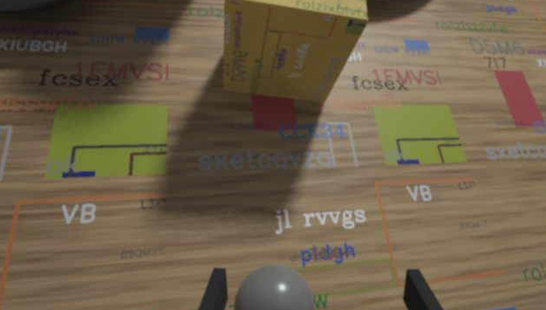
Q: Estimate the distance from the camera to the ball located at (274, 308).
A) 32.9 cm B) 21.6 cm C) 14.2 cm
A: C
Q: From the camera, how far is the spot at pixel (501, 236)?
A) 21.6 cm B) 13.6 cm
A: A
Q: Depth-wise, which is further back, the box located at (290, 24) or the spot at pixel (105, 37)?
A) the box located at (290, 24) B) the spot at pixel (105, 37)
A: B
Q: depth of the spot at pixel (259, 154)
A) 21.4 cm B) 11.6 cm
A: A
Q: So how far away from us is the spot at pixel (89, 206) in this picture?
A) 2.2 cm B) 4.5 cm C) 9.2 cm D) 18.6 cm
A: D
